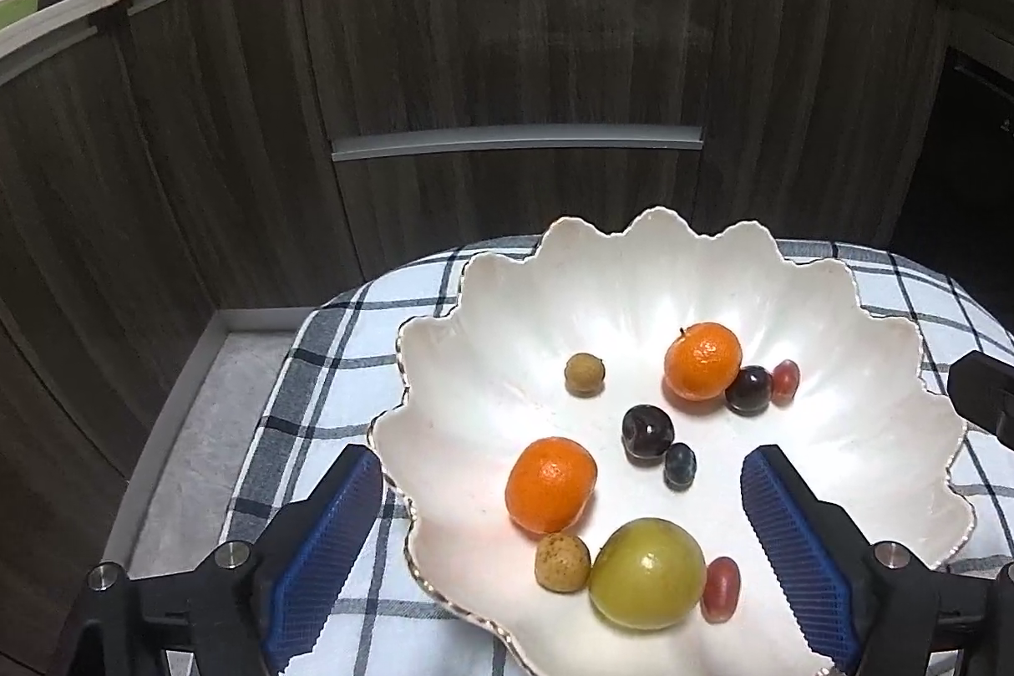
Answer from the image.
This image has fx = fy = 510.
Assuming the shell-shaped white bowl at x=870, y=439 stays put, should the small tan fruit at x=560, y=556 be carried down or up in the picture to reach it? up
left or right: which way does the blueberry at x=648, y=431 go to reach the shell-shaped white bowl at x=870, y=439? right
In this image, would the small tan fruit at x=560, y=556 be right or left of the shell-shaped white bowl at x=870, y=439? left
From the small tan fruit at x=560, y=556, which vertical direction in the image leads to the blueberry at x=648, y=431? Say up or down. up
